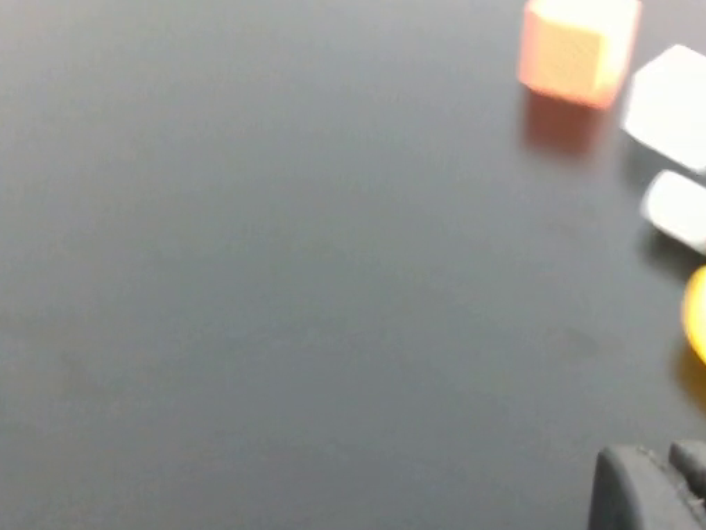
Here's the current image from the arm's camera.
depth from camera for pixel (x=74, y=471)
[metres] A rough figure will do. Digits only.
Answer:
0.24
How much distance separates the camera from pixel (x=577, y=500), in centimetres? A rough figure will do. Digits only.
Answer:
23
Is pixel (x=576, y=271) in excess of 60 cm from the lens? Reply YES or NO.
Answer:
NO
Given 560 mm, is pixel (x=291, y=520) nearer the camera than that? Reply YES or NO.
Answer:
YES
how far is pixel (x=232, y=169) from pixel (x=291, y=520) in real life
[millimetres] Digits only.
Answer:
161
